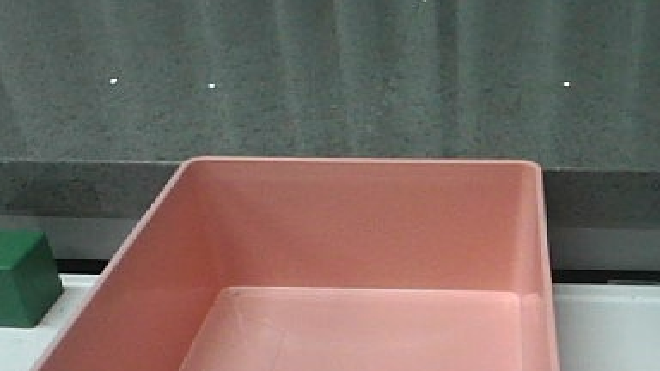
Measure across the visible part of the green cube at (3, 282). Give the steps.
Real size ~ 6.7 cm
Edges: (3, 231), (3, 325)
Size in pixels = 325 - 231 = 94 px
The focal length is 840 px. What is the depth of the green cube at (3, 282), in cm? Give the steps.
Depth = focal length * real size / size in pixels = 840 * 6.7 / 94 = 59.9 cm
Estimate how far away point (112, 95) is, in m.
0.702
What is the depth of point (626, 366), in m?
0.543
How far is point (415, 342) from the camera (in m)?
0.561
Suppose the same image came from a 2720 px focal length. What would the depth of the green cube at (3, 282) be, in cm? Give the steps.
Depth = focal length * real size / size in pixels = 2720 * 6.7 / 94 = 193.9 cm
